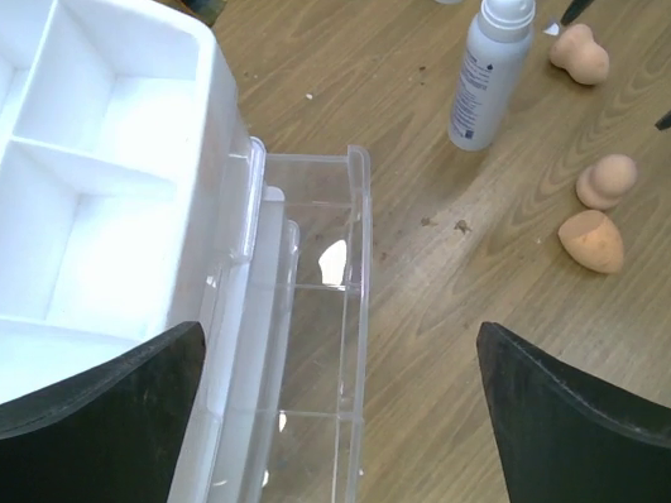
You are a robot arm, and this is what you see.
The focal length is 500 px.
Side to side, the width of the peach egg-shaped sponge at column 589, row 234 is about four centimetres.
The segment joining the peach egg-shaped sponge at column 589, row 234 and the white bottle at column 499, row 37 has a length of sixteen centimetres.
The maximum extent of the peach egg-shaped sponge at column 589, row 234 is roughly five centimetres.
